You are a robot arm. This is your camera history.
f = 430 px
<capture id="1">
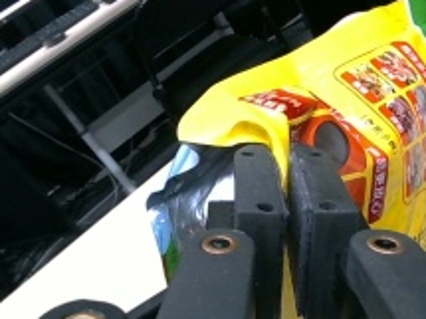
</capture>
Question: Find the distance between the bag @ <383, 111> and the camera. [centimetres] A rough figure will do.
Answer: approx. 13 cm

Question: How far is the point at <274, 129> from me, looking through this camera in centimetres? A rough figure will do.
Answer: approx. 12 cm

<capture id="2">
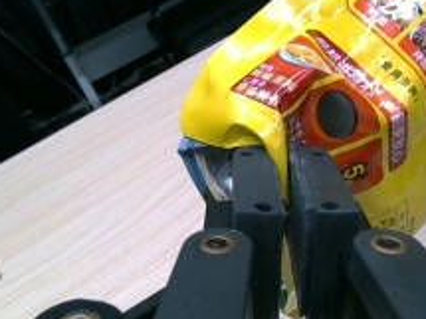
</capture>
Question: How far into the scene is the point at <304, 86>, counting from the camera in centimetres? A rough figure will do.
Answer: approx. 11 cm

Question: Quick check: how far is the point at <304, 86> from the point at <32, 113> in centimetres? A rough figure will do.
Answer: approx. 214 cm

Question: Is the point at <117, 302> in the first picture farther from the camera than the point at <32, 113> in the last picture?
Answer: no

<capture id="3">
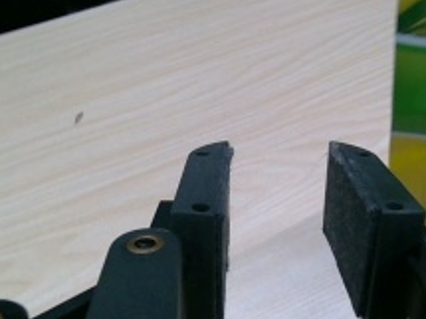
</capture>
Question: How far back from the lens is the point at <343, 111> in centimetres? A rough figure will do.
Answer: approx. 31 cm

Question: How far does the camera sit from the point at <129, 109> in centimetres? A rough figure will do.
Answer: approx. 36 cm

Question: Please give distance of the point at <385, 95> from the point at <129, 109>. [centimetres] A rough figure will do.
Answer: approx. 20 cm

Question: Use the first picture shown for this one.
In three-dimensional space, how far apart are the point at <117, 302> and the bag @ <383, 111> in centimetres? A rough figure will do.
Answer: approx. 40 cm

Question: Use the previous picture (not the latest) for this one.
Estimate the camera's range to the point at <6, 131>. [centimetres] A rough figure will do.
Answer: approx. 167 cm

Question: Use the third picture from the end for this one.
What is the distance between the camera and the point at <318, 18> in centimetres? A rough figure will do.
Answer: approx. 164 cm

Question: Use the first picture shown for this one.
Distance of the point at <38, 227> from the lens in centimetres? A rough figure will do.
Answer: approx. 179 cm

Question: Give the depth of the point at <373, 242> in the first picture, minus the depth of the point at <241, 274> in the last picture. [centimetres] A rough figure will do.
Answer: -15 cm

